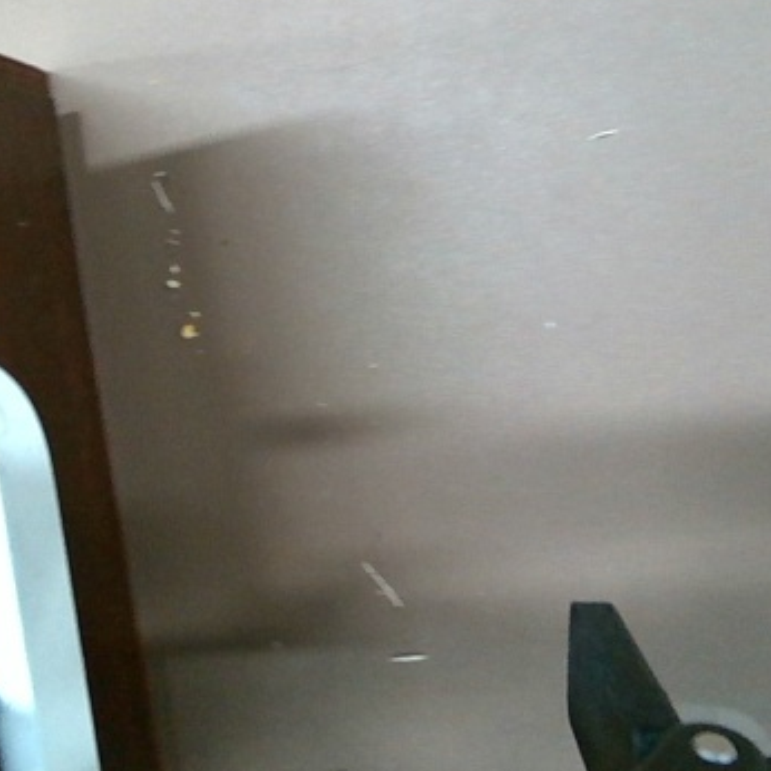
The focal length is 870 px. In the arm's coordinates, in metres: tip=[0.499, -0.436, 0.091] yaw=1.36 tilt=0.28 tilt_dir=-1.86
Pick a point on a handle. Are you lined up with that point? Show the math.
Handle: at (10, 513)
Going straight down, the gripper lands at: (429, 479)
Error right in the picture ≈ -0.028 m
Error up in the picture ≈ 0.035 m (measured parallel to the ground, though from here the point appears below the landing spot)
Picture right, in the arm's axes = (cos(yaw), sin(yaw)) = (cos(1.36), sin(1.36)) = (0.209, 0.978)
Picture up, in the arm's axes = (-sin(yaw), cos(yaw)) = (-0.978, 0.209)
Move = error right * picture right + error up * picture up = -0.028 * (0.209, 0.978) + 0.035 * (-0.978, 0.209) = (-0.040, -0.020) m
Goal = tip + move = (0.499, -0.436) + (-0.040, -0.020) = (0.459, -0.456) m
Distance to move = sqrt((-0.040)^2 + (-0.020)^2) = 0.045 m
Lined up (within 0.02 m)? 0.045 >= 0.02, so no
